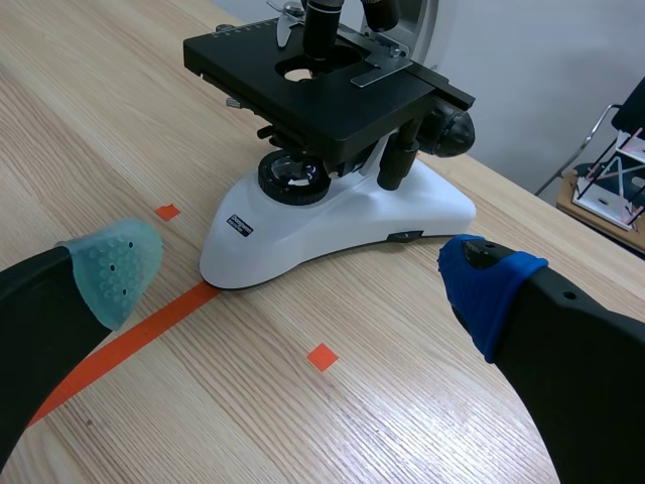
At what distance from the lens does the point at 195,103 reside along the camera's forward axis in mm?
532

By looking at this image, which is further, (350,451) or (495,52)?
(495,52)

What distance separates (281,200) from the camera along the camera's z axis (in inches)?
13.14

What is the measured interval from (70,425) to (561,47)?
1.452 metres

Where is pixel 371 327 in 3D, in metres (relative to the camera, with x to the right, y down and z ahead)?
(0.039, 0.079, 0.360)

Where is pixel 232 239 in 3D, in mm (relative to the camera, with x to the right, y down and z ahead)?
(-80, 0, 327)

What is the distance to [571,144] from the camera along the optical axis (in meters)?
1.333

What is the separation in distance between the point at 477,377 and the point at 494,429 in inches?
1.70

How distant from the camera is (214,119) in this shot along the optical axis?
51.7 centimetres

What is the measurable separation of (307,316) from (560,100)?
4.268ft

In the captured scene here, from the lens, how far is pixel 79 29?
59.8 cm

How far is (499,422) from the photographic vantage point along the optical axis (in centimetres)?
32.4

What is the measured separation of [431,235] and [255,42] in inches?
10.81

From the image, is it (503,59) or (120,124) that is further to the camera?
(503,59)

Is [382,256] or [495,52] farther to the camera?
[495,52]

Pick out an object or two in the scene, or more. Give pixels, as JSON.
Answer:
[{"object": "microscope", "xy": [333, 171]}]

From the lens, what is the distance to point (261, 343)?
12.94 inches

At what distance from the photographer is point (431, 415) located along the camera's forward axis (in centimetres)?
31.7
